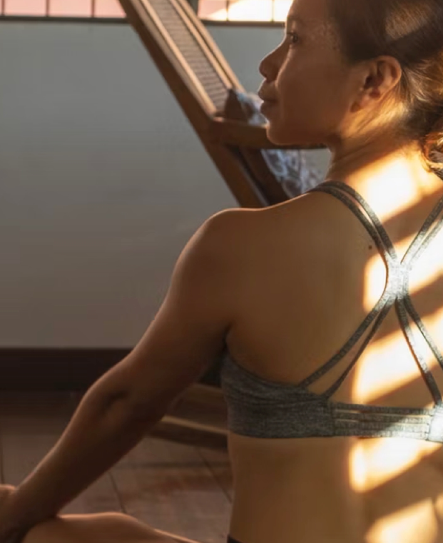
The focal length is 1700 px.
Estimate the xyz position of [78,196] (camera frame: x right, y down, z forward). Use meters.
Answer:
(-0.38, -0.20, 4.54)

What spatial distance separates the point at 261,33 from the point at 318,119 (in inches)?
122

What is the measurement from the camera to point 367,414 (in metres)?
1.56

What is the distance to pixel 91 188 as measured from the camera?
14.9 ft

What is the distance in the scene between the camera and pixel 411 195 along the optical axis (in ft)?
5.22

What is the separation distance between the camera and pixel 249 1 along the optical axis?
4.67m

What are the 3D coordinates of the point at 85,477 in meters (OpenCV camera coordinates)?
(-0.13, 0.20, 1.70)

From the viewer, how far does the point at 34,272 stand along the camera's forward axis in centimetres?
454

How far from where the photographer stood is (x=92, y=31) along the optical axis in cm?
456

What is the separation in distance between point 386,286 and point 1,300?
3.07 m

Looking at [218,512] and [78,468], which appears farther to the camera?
[218,512]

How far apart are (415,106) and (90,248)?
9.89 ft

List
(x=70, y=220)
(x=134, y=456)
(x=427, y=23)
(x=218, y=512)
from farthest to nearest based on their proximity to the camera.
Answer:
(x=70, y=220) > (x=134, y=456) > (x=218, y=512) > (x=427, y=23)

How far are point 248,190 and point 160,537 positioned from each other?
5.21 feet

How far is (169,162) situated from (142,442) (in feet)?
2.86

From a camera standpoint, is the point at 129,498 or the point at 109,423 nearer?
the point at 109,423

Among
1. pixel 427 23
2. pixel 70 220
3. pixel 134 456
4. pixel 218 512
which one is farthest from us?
pixel 70 220

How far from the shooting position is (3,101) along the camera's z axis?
4520mm

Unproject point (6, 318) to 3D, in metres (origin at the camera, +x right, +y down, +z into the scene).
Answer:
(-0.57, 0.12, 4.55)

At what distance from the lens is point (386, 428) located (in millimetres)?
1568

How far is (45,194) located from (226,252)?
3016mm

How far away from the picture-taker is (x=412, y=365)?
5.16ft
